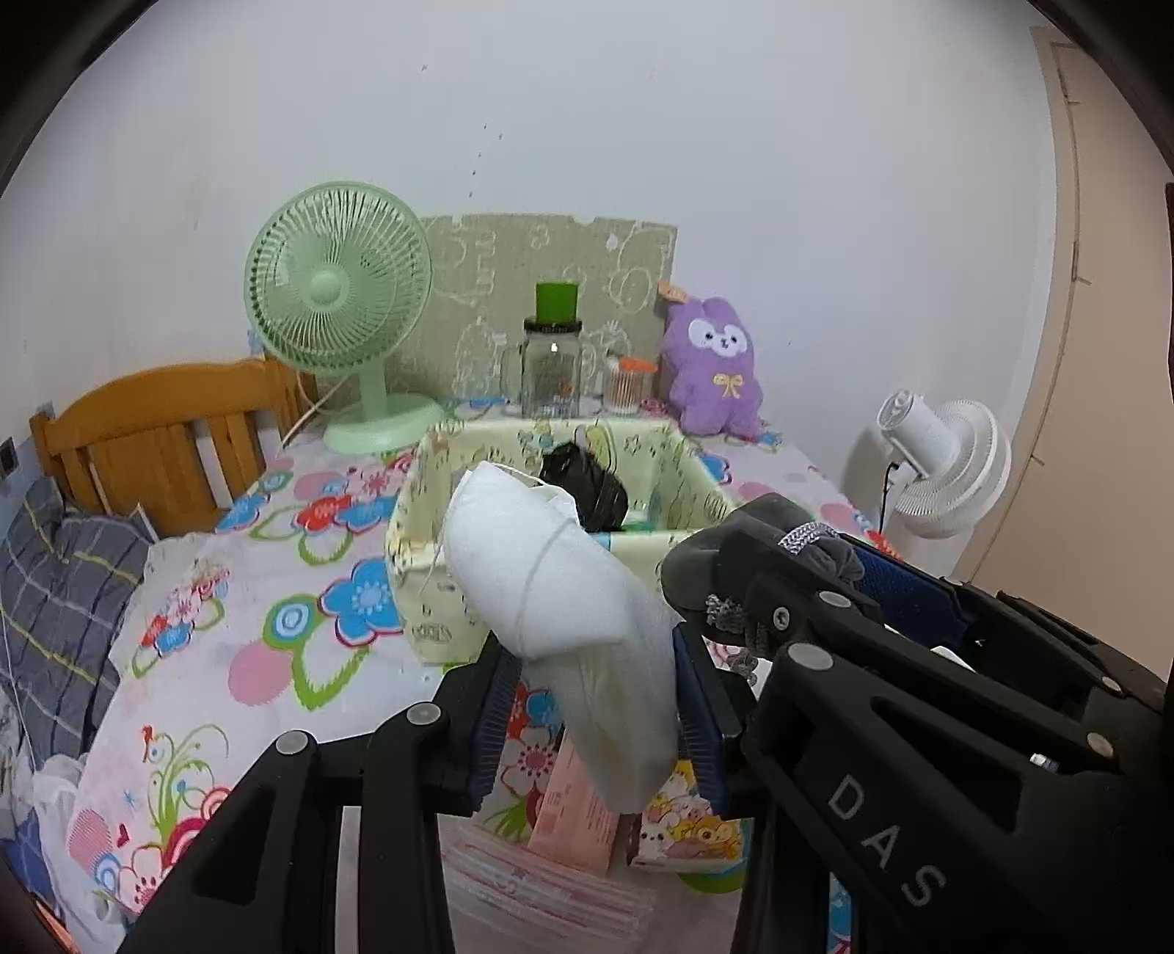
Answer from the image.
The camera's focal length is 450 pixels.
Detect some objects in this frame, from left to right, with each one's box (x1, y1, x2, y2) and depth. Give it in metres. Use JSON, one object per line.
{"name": "green electric fan", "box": [245, 182, 444, 454], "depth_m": 0.345}
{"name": "cartoon print box", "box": [387, 418, 737, 663], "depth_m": 0.336}
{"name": "glass jar", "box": [501, 283, 582, 418], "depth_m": 0.516}
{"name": "pink box", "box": [527, 735, 619, 875], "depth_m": 0.178}
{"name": "black plastic bag", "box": [539, 443, 628, 533], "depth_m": 0.316}
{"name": "purple plush toy", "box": [660, 293, 762, 440], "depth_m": 0.573}
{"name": "white electric fan", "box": [877, 389, 1011, 539], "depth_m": 0.609}

